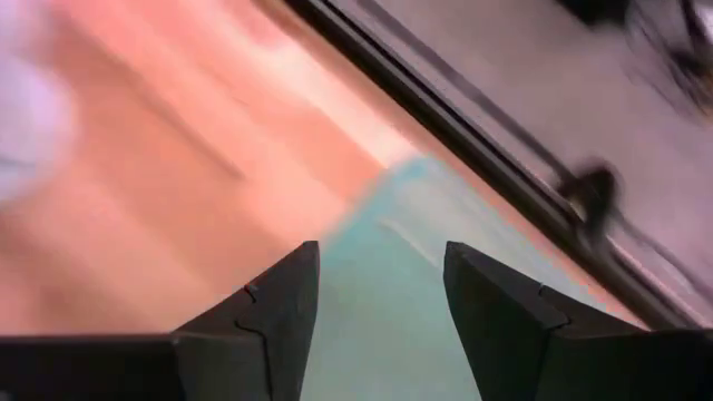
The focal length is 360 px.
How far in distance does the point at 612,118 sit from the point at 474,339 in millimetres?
1855

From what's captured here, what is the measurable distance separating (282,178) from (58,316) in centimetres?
13.1

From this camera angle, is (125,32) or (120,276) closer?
(120,276)

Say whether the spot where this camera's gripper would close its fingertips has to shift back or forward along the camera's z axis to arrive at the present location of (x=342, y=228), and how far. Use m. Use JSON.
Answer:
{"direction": "forward", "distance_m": 0.119}

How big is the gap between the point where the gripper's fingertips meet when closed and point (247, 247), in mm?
121

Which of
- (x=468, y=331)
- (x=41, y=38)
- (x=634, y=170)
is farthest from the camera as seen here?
(x=634, y=170)

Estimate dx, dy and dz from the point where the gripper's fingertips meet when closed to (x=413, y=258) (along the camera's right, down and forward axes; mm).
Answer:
(28, 20, 125)

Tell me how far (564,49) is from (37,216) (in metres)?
1.97

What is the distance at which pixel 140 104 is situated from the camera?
222 mm

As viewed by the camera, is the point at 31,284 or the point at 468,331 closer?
the point at 468,331

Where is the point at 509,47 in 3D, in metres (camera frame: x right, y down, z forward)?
(0.663, -0.647, 1.529)

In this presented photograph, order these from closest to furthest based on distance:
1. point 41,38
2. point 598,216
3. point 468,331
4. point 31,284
point 468,331 < point 31,284 < point 41,38 < point 598,216

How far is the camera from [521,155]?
11.90 inches

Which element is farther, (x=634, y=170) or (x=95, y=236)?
(x=634, y=170)

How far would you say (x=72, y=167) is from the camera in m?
0.20

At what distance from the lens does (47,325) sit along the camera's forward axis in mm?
167

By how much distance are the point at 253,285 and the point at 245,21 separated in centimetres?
25.4

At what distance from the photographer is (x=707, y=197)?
1.52 metres

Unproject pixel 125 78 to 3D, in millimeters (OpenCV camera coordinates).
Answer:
(-143, -76, 225)

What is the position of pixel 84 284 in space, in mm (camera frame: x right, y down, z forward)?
(-133, 42, 177)

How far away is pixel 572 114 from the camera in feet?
4.84

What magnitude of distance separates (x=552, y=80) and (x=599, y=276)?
5.020 ft

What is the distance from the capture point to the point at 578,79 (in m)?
1.58

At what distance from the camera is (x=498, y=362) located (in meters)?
0.07

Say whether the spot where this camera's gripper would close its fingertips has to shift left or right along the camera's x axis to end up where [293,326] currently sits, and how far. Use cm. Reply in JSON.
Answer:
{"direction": "left", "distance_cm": 2.3}

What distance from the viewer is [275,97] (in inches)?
9.92

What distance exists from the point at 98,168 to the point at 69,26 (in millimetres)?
104
